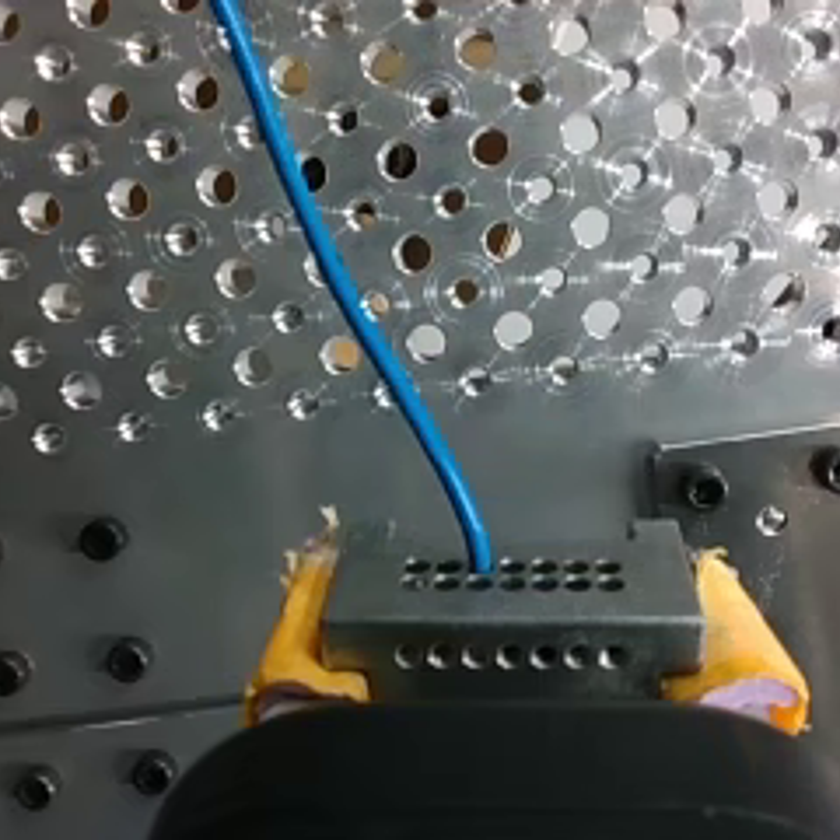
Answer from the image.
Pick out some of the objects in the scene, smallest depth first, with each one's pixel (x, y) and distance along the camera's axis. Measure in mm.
- black bolt: [705, 488]; 237 mm
- black bolt: [99, 540]; 247 mm
- black bolt: [127, 659]; 254 mm
- black bolt: [155, 771]; 259 mm
- black bolt: [36, 789]; 262 mm

